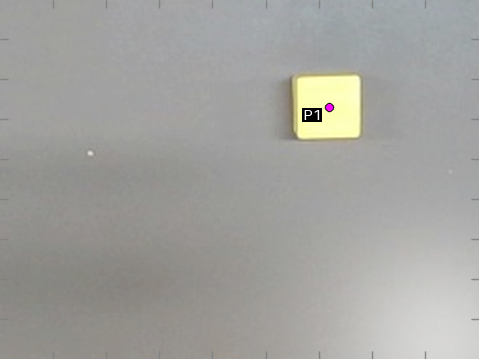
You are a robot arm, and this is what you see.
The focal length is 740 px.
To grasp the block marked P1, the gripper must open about 0.057 metres.
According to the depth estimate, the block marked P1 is 0.584 metres from the camera.
